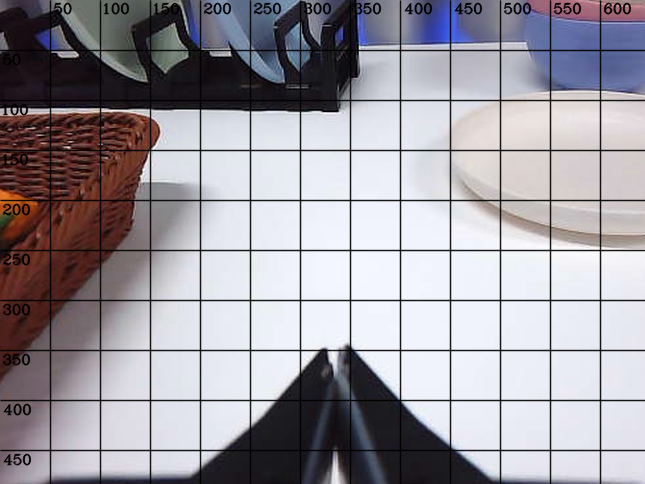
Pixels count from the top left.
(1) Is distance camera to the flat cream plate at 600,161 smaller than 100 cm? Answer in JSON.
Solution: {"estimate": true}
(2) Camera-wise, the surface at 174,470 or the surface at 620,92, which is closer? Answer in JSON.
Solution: {"estimate": "surface at 174,470"}
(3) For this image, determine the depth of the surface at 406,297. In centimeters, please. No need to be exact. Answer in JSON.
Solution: {"estimate_cm": 32}
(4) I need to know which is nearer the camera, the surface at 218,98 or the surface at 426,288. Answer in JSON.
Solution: {"estimate": "surface at 426,288"}
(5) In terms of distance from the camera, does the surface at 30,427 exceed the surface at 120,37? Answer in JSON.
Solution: {"estimate": false}
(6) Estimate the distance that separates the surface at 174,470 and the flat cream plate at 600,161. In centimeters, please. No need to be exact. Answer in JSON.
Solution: {"estimate_cm": 35}
